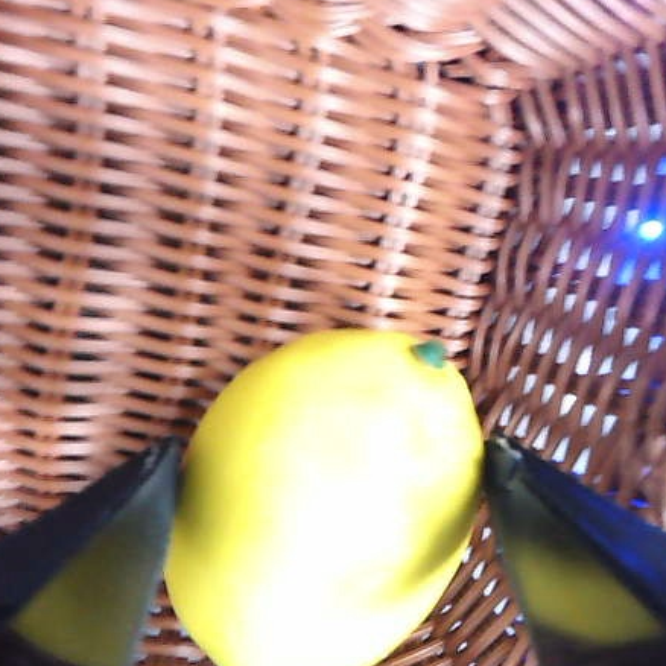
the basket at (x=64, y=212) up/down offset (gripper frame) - 42 millimeters up
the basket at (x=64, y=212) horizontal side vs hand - Left
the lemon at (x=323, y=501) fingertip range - 11 millimeters
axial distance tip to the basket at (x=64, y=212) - 33 millimeters
